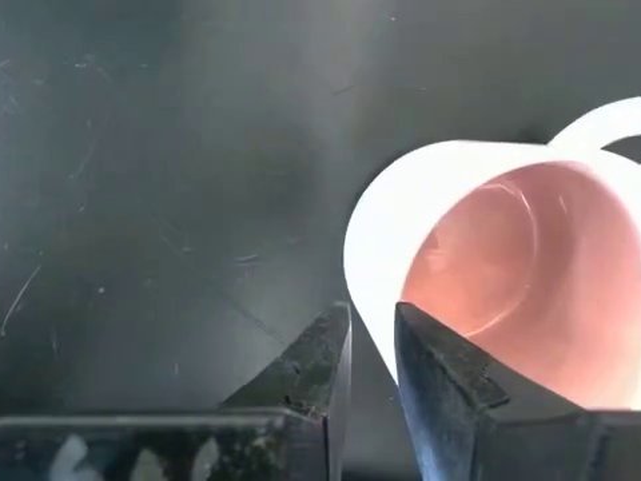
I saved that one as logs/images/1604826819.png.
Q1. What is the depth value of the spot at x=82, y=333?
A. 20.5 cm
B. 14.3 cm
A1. A.

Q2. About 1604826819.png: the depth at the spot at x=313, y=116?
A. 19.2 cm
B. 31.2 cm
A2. A.

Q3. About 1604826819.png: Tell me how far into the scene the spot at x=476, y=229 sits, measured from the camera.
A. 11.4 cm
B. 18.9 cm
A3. B.

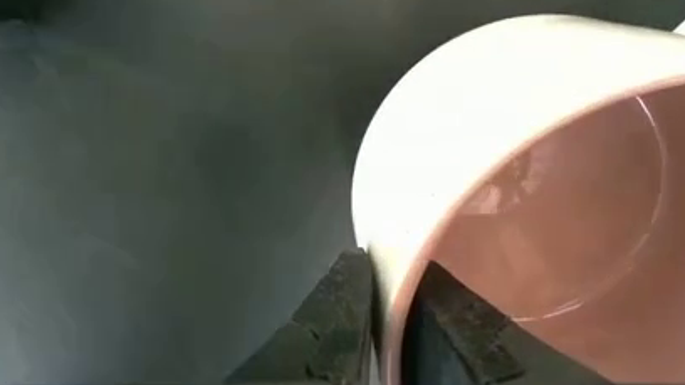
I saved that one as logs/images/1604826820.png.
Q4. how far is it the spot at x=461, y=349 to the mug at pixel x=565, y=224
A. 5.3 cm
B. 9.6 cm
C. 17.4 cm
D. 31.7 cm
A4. B.

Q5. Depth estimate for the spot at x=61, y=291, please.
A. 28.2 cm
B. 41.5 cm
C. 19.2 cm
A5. C.

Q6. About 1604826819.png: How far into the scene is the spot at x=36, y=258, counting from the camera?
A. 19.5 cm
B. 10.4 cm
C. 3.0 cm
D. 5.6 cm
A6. A.

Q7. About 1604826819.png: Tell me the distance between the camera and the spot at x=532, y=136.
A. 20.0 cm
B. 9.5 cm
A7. A.

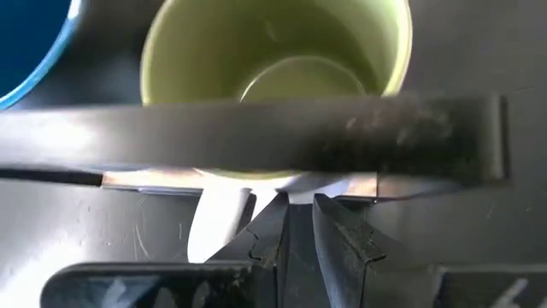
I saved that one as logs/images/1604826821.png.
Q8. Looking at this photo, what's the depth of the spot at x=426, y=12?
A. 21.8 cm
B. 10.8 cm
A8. A.

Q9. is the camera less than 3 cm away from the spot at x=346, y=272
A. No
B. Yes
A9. A.

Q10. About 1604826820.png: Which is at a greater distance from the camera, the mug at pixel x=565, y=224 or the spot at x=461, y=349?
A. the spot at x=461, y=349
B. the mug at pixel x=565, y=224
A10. B.

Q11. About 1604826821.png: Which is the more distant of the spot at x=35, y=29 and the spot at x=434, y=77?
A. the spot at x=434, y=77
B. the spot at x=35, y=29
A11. A.

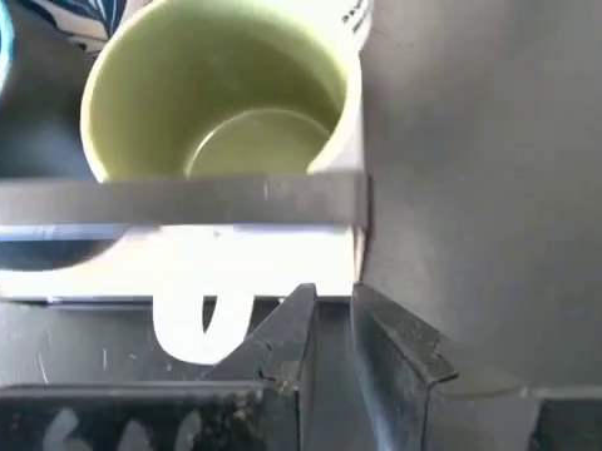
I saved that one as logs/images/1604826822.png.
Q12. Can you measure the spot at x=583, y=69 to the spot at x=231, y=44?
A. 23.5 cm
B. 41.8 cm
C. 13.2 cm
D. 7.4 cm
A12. A.

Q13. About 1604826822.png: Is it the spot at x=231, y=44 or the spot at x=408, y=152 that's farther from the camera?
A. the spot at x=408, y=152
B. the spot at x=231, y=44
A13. A.

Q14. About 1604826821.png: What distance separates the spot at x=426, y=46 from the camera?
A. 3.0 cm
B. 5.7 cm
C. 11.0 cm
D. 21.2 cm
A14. D.

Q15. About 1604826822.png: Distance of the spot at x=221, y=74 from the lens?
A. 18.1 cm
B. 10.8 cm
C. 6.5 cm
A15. A.

